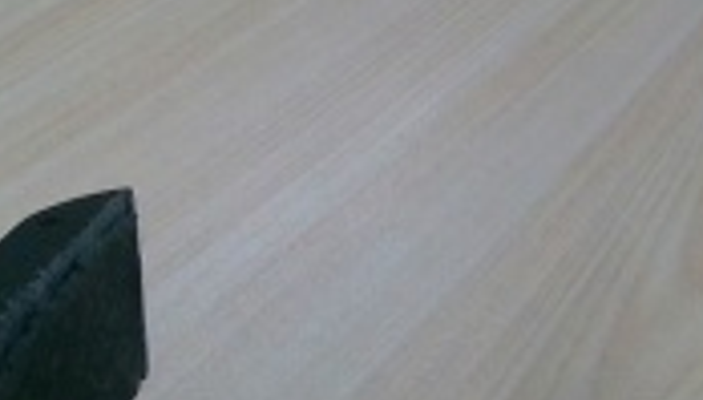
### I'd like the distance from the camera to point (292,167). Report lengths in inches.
7.5

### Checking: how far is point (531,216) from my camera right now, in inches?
7.4

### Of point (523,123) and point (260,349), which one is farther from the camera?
point (523,123)

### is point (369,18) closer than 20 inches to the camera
yes

